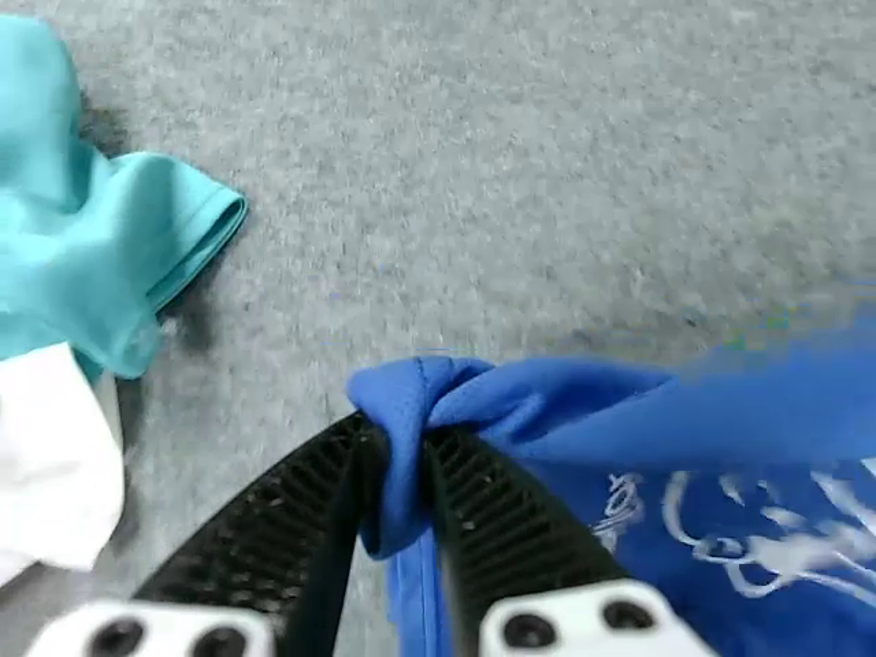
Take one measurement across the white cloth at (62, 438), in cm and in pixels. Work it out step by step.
Real size: about 8.7 cm
Edge pixels: (62, 345), (62, 565)
Size in pixels = 565 - 345 = 220 px
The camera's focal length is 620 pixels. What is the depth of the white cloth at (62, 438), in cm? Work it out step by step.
Depth = focal length * real size / size in pixels = 620 * 8.7 / 220 = 24.5 cm
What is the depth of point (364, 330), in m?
0.286
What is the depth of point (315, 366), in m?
0.283
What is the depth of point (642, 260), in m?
0.292
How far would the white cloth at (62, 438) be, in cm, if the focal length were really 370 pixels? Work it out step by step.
Depth = focal length * real size / size in pixels = 370 * 8.7 / 220 = 14.6 cm
